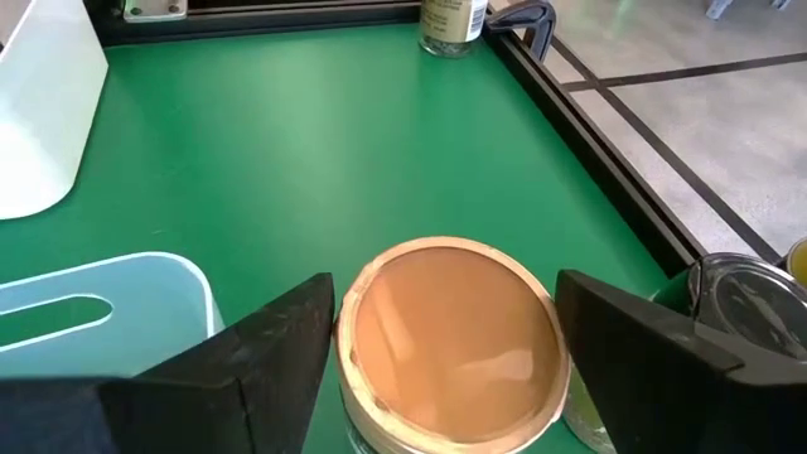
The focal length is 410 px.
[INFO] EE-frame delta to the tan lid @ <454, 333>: 0 centimetres right, then 1 centimetre down, then 0 centimetres back
